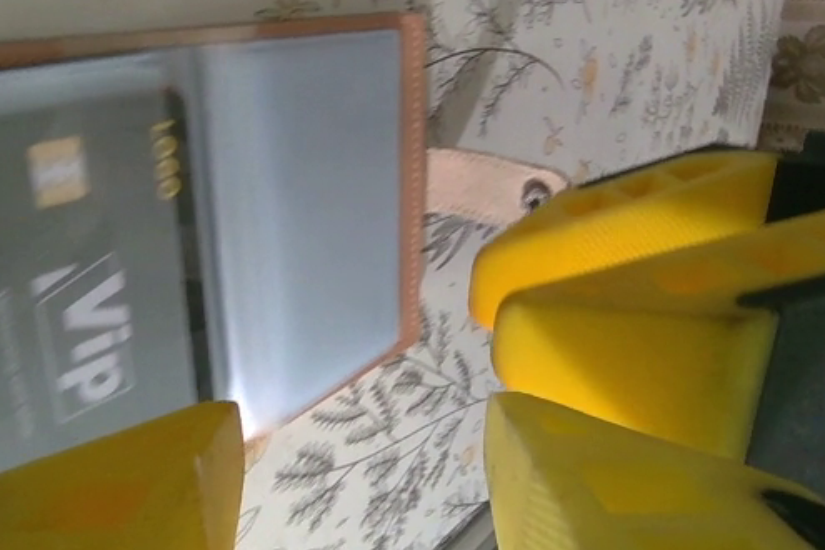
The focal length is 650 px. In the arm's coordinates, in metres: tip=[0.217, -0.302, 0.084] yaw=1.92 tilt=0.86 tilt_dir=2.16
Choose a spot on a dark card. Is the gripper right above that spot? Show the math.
Dark card: at (30, 274)
Spot straight below the gripper: (151, 315)
Offset right in the picture: about -0.022 m
Offset up in the picture: about 0.016 m
Picture right, in the arm's axes = (cos(yaw), sin(yaw)) = (cos(1.92), sin(1.92)) = (-0.342, 0.940)
Picture up, in the arm's axes = (-sin(yaw), cos(yaw)) = (-0.940, -0.342)
Move = offset right * picture right + offset up * picture up = -0.022 * (-0.342, 0.940) + 0.016 * (-0.940, -0.342) = (-0.008, -0.026) m
Target = tip + move = (0.217, -0.302) + (-0.008, -0.026) = (0.209, -0.328) m
Length of the move = sqrt((-0.008)^2 + (-0.026)^2) = 0.027 m
Lined up (within 0.02 m)? 0.027 >= 0.02, so no
